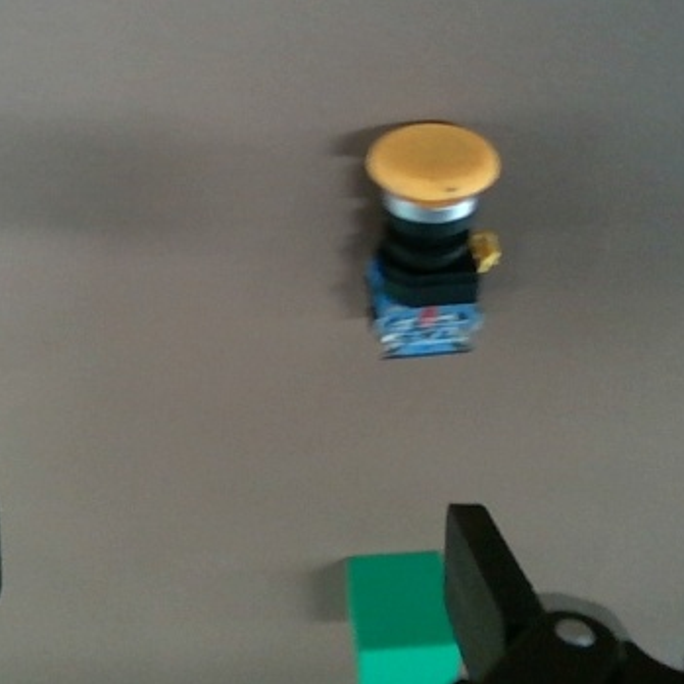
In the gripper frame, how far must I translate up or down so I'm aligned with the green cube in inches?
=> 5.3 down
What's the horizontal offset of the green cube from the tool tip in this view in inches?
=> 2.9 to the right
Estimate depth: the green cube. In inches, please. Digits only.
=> 14.4
